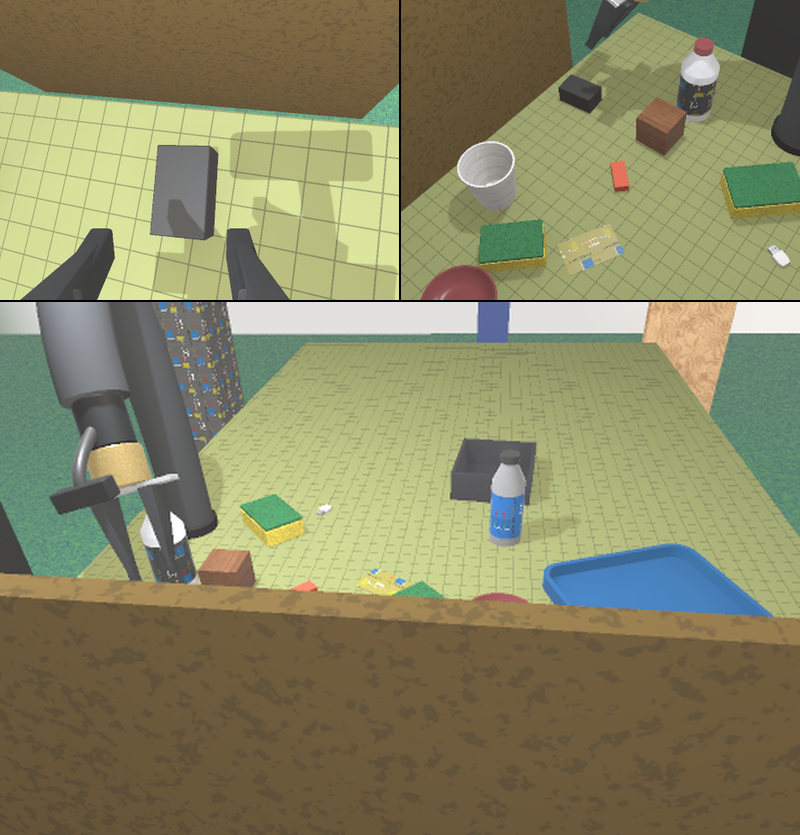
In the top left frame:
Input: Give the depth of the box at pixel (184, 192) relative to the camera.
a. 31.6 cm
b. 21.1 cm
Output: b.
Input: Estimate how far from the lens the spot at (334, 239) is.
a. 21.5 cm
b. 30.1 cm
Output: a.
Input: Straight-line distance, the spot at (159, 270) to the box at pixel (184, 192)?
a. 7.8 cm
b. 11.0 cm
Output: a.
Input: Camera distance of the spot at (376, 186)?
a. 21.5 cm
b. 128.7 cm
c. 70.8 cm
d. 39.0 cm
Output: a.
